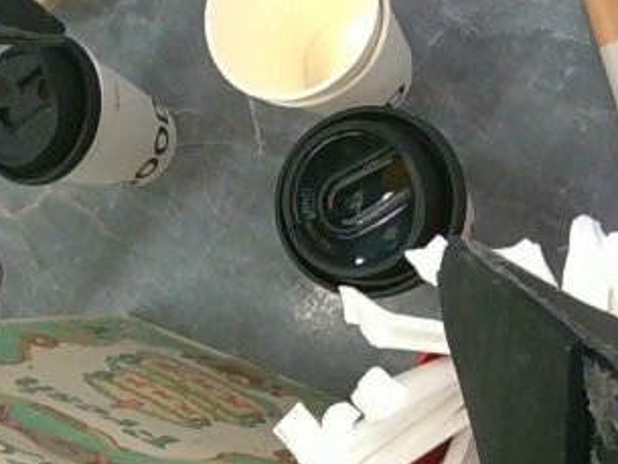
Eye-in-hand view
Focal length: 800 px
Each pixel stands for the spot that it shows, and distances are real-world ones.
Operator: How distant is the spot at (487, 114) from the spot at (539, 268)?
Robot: 238 mm.
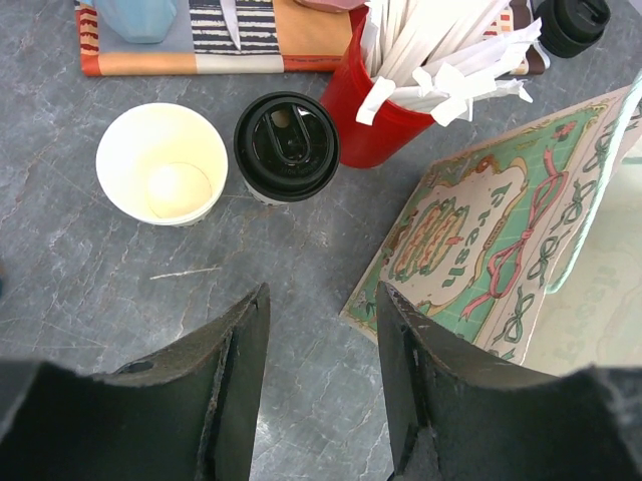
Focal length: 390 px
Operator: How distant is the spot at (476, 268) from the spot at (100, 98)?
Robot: 391 mm.
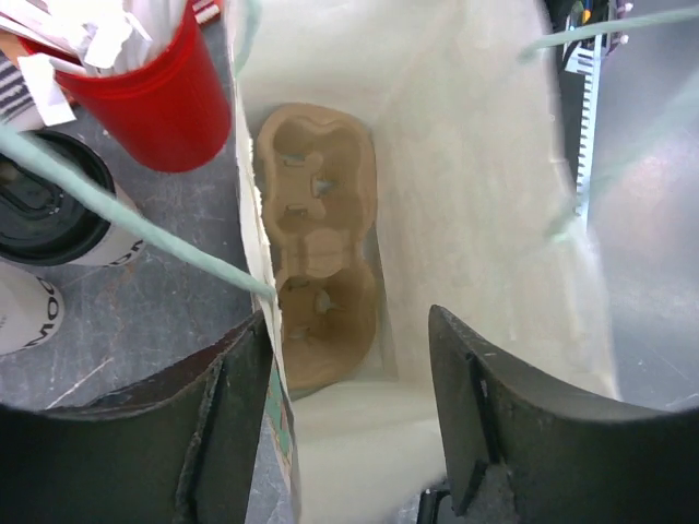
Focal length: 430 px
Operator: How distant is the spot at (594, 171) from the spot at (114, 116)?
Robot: 449 mm.
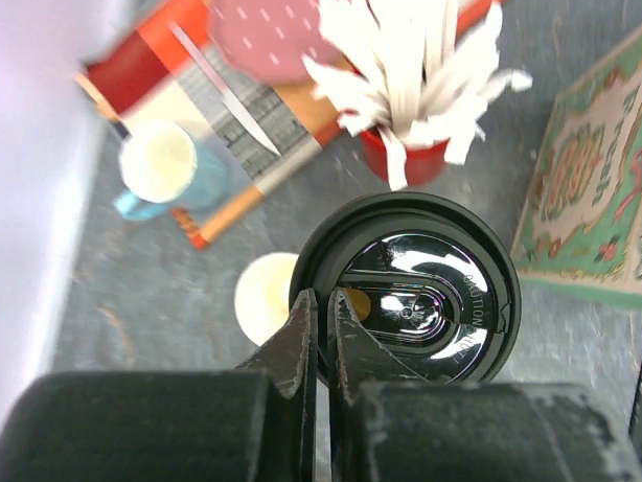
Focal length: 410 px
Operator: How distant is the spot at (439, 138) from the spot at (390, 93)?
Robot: 110 mm.
